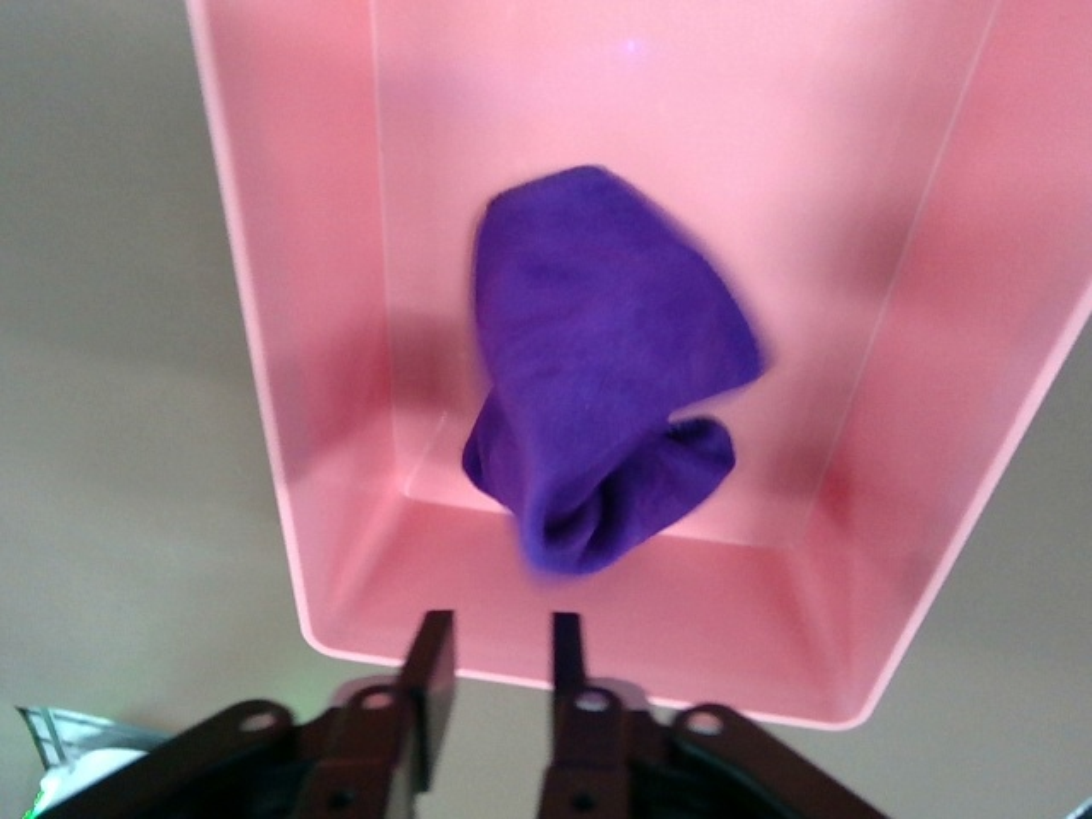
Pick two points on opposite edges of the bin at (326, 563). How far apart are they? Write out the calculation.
Real span: about 24.9 cm
Edges: (253, 364), (1060, 364)
Span in the image = 1060 - 253 = 807 px
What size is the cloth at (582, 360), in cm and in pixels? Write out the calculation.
Real span: about 16.7 cm
Edges: (482, 222), (691, 510)
Span in the image = sqrt((691 - 482)^2 + (510 - 222)^2) = 356 px
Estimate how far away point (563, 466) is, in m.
0.256
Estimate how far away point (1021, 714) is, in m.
0.411
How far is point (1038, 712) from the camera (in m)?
0.408
